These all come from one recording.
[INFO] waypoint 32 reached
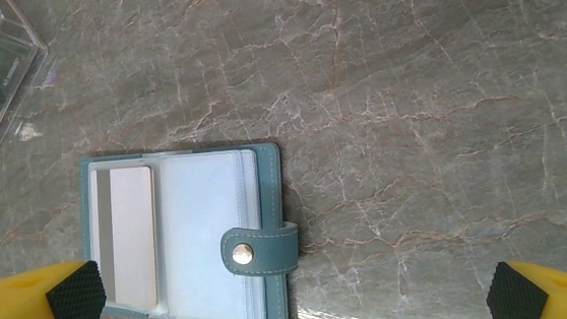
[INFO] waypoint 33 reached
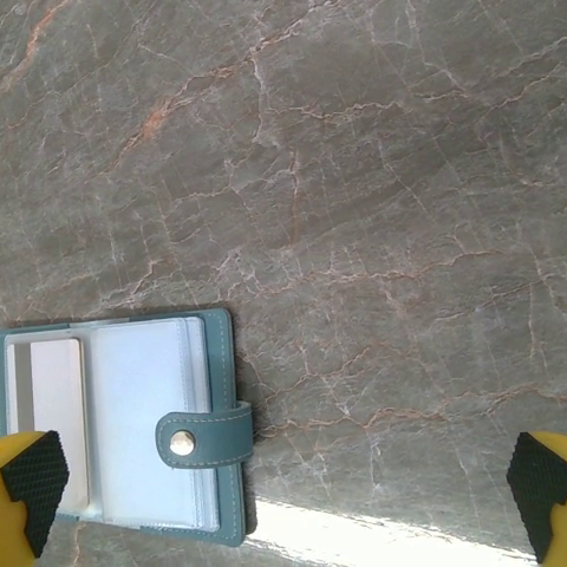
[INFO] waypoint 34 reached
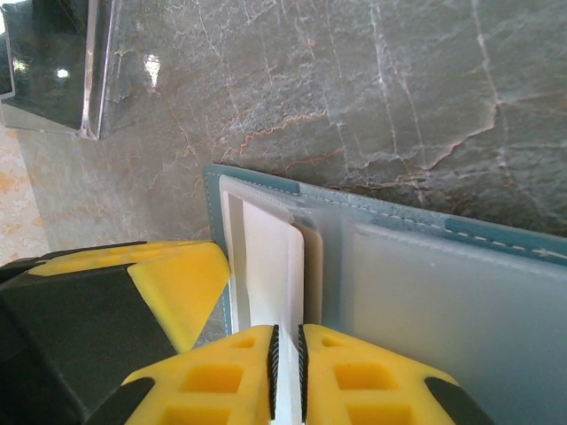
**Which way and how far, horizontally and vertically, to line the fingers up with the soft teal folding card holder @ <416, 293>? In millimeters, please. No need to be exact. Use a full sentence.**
To line the gripper up with the soft teal folding card holder @ <416, 293>, it should move 27 mm right and 25 mm up.

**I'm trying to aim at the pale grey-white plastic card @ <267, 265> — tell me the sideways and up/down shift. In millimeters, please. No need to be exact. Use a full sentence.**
Along its own axes, the gripper should go toward the pale grey-white plastic card @ <267, 265> by 7 mm left and 6 mm up.

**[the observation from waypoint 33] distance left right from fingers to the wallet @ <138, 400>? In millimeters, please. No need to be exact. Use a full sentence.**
The side-to-side move that centers the gripper on the wallet @ <138, 400> is 70 mm left.

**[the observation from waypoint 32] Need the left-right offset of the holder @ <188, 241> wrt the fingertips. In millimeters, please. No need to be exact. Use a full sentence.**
To line the gripper up with the holder @ <188, 241>, it needs to move 61 mm left.

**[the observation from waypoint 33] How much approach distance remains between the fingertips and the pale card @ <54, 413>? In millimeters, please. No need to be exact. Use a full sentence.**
The axial distance from the jaws to the pale card @ <54, 413> is 119 mm.

